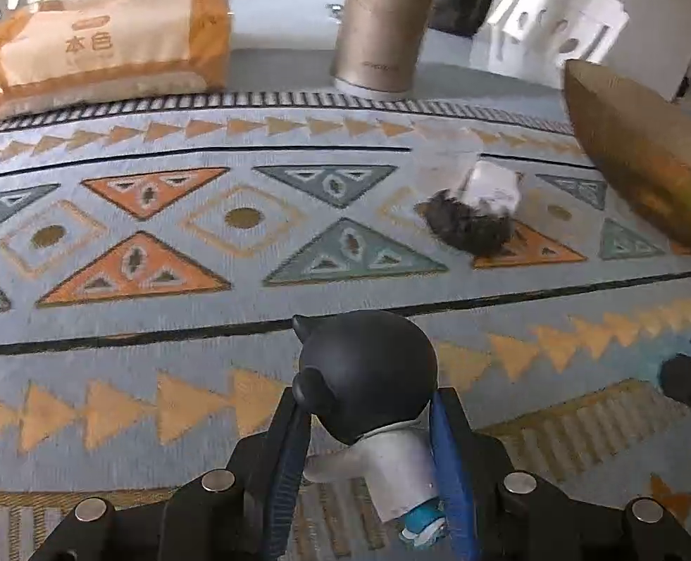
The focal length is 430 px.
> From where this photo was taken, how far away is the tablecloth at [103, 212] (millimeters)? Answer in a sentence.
The camera is separated from the tablecloth at [103, 212] by 190 mm.
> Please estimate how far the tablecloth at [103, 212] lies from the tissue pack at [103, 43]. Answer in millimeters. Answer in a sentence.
The tissue pack at [103, 43] lies at a distance from the tablecloth at [103, 212] of about 130 mm.
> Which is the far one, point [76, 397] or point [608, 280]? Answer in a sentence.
From the camera's viewpoint, the farther of point [76, 397] and point [608, 280] is point [608, 280].
